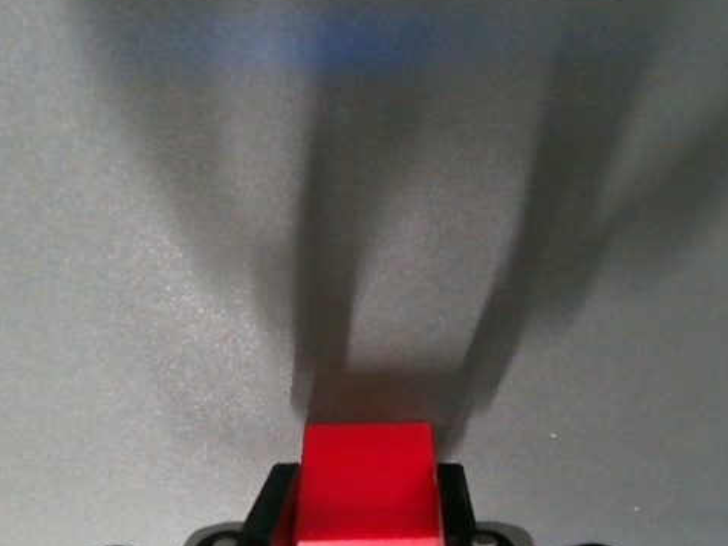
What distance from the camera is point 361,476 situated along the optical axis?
0.147 m

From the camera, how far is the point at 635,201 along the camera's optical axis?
0.121 metres

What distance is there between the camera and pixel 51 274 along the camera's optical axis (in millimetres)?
130

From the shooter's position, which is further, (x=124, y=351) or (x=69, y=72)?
(x=124, y=351)

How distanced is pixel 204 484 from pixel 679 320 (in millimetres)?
140

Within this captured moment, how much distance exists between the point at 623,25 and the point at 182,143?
0.267 feet

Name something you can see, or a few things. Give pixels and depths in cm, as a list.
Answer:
- red cube (364, 513): 13.8 cm

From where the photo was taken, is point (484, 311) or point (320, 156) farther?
point (484, 311)

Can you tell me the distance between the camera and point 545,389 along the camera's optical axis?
154 mm

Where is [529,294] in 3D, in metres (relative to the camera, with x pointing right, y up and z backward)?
(0.039, -0.005, -0.136)

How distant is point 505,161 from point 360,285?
4.2 centimetres

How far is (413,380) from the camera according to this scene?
0.498 ft

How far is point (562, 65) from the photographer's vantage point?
10.5 cm

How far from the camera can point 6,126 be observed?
0.363ft

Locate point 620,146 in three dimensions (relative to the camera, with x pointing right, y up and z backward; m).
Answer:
(0.050, 0.025, -0.114)

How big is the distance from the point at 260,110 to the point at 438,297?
0.056 meters

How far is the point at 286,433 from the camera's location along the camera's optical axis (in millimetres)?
163
